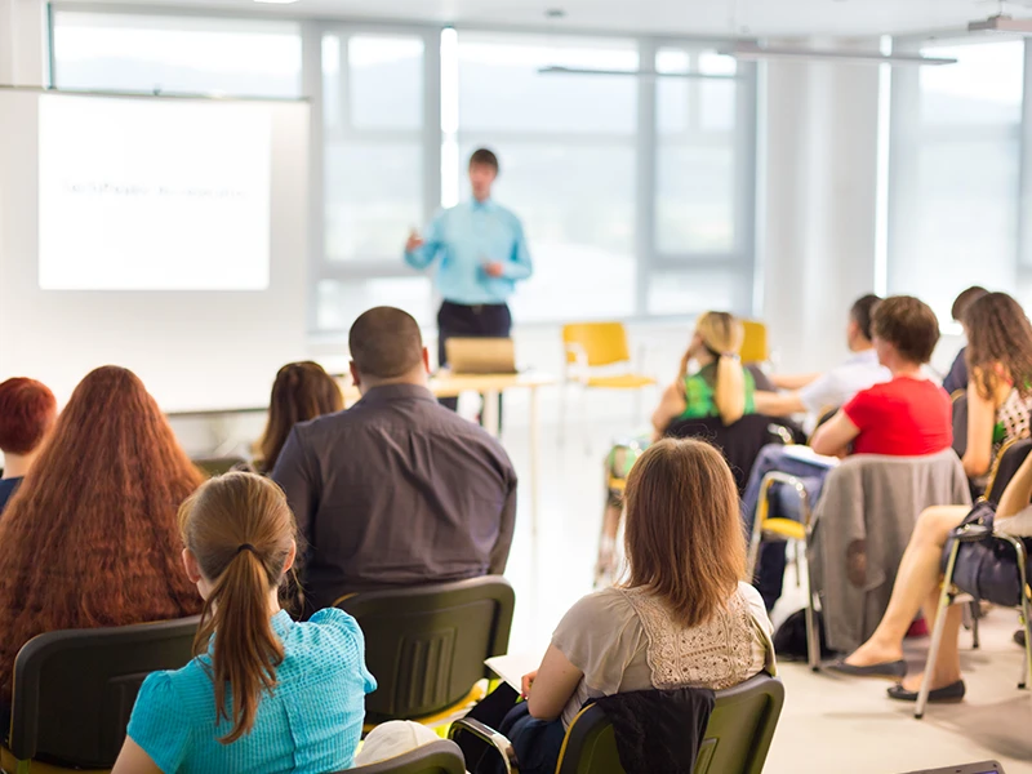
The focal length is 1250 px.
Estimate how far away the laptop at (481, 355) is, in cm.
578.9
